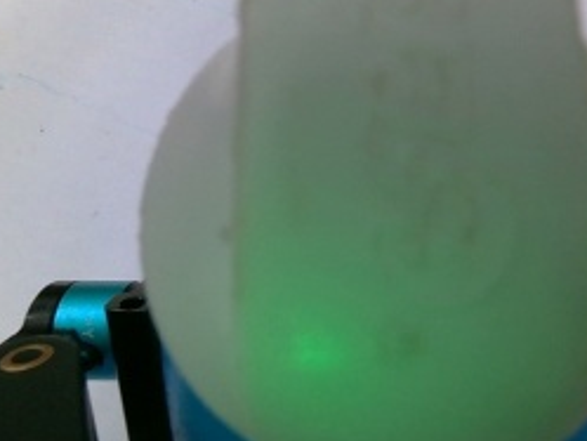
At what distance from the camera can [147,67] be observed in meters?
0.259

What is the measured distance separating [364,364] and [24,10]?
0.945 feet

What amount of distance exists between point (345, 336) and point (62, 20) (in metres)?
0.270

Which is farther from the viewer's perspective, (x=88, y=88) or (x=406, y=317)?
(x=88, y=88)

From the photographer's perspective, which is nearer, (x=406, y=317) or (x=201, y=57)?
(x=406, y=317)

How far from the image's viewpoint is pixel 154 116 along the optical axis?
251 millimetres

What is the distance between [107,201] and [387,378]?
0.678ft

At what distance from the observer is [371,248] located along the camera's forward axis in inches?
2.38

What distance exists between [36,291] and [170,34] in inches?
5.39

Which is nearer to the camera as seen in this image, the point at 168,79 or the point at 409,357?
the point at 409,357

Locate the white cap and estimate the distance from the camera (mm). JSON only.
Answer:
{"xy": [401, 248], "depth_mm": 60}

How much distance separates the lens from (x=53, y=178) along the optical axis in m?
0.247

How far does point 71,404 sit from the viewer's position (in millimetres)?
64

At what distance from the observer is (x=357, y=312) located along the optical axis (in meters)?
0.060

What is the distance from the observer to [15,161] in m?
0.252

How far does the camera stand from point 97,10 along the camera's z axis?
10.71 inches

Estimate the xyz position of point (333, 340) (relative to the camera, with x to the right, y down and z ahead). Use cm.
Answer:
(0.5, 1.4, 6.0)

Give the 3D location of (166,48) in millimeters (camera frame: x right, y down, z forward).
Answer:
(-62, -85, 262)
